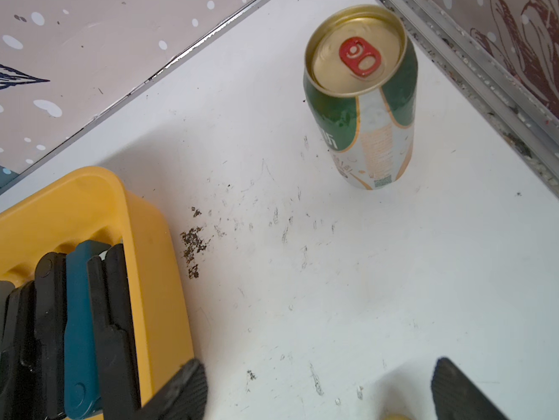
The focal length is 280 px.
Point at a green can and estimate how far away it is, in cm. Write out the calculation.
Location: (367, 105)
Opposite edges: (305, 94), (416, 99)
Span in the image = √((416 − 305)² + (99 − 94)²) = 111 px
Real span ≈ 6.1 cm
Depth = focal length × real span / span in the image = 280 × 6.1 / 111 = 15.4 cm
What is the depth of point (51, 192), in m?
0.244
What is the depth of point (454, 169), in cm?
23.4
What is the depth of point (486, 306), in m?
0.202
